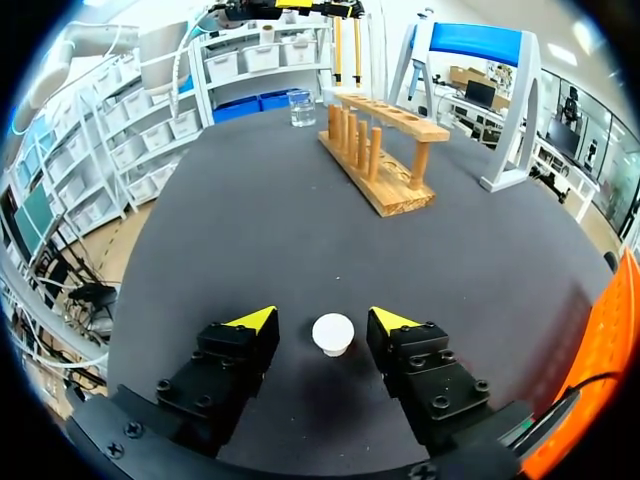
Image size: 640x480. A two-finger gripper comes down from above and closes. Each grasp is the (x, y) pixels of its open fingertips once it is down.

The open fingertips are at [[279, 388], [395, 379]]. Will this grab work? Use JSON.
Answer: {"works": false, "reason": "misses"}

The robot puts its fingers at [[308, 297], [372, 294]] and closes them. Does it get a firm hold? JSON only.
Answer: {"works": false, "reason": "misses"}

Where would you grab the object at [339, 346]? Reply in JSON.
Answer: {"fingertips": [[297, 343], [368, 336]]}

